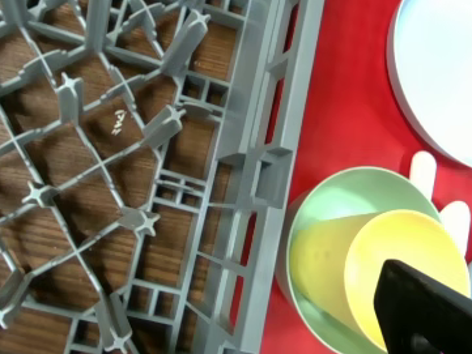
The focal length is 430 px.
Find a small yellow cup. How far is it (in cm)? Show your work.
Location: (343, 248)
Endpoints: (319, 306), (441, 225)
Size in the image = sqrt((441 - 319)**2 + (306 - 225)**2) = 146 px
Actual size ~ 8.0 cm
Distance from the camera = focal length * actual size / size in the image = 430 * 8.0 / 146 = 23.6 cm
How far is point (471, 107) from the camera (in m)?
0.35
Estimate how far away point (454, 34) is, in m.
0.36
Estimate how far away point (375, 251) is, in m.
0.22
